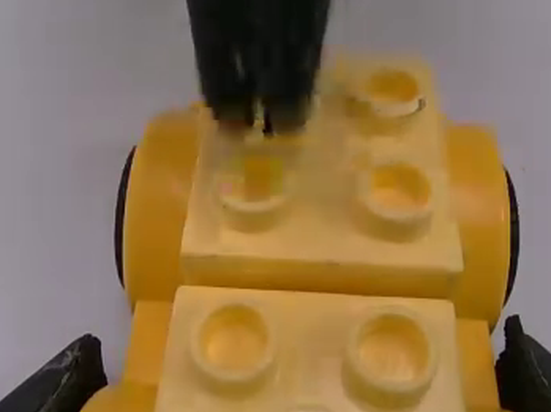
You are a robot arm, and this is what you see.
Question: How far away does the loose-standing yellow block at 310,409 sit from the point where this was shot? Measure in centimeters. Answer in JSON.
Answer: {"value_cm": 6.3}

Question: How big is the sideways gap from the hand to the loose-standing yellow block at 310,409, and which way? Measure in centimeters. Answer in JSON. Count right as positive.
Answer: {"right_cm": 0.2}

